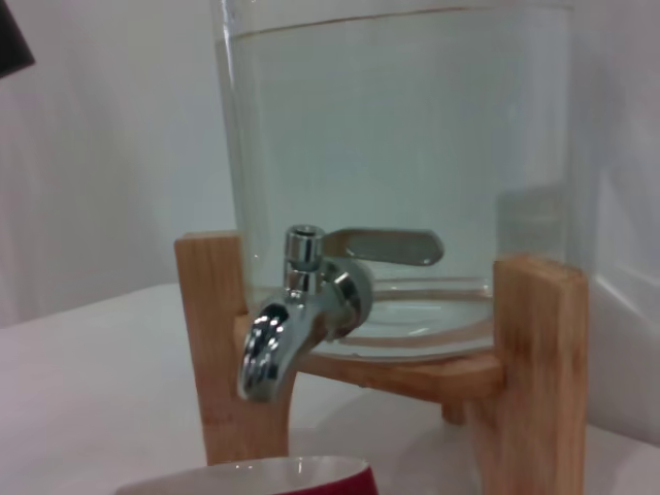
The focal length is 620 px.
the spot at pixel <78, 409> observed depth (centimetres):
45.5
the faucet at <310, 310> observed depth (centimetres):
22.7
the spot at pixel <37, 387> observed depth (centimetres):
49.7
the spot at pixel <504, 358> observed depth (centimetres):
24.2
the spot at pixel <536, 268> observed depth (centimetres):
22.5
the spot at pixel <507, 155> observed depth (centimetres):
23.7
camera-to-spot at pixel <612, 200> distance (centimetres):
34.9
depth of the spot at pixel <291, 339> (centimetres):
22.0
